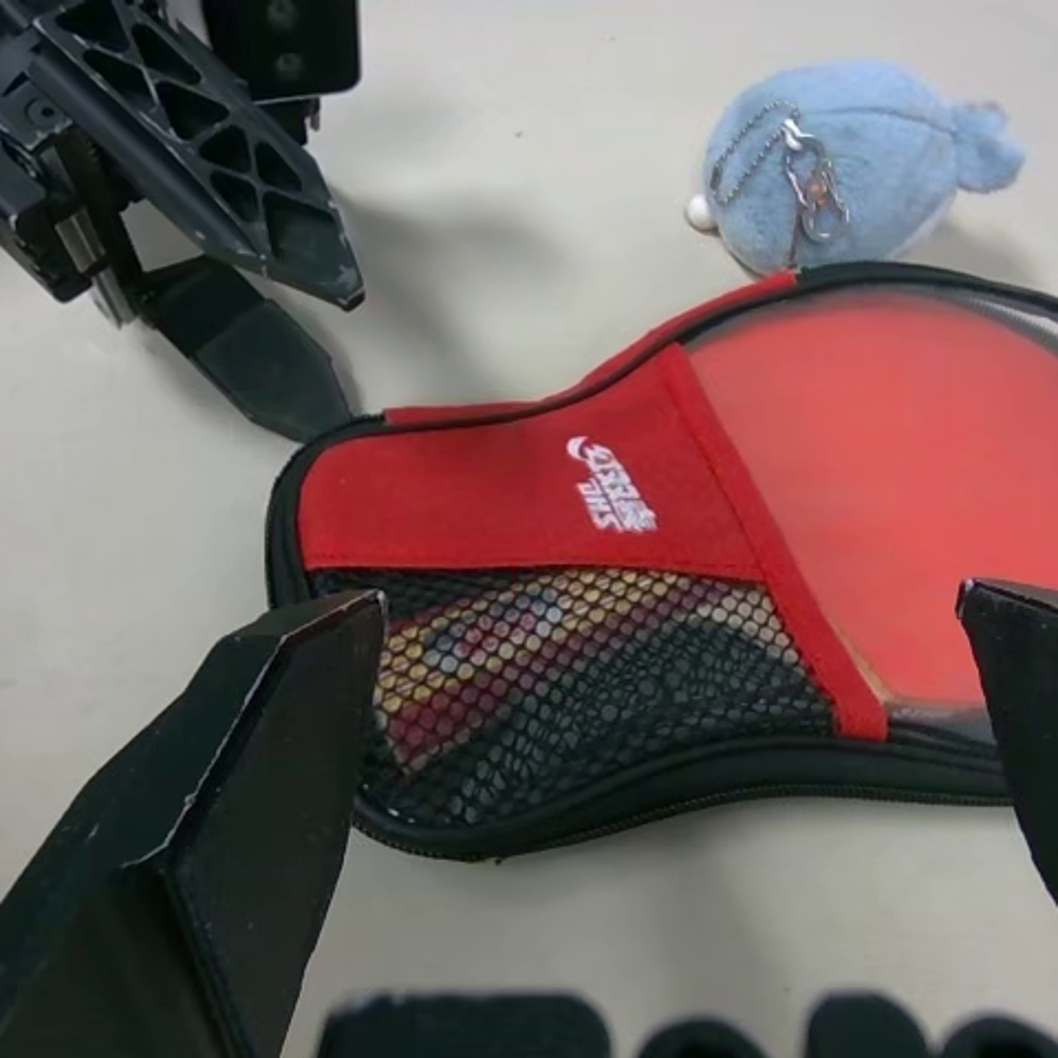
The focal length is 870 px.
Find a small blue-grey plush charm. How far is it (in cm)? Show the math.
Pixel: (838, 159)
Endpoints: (706, 181), (1005, 139)
Size in pixels = √((1005 - 706)² + (181 - 139)²) = 302 px
True size ≈ 8.5 cm
Depth = focal length · true size / size in pixels = 870 · 8.5 / 302 = 24.5 cm
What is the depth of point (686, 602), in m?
0.177
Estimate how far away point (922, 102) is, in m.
0.246
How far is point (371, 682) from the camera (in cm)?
10.0
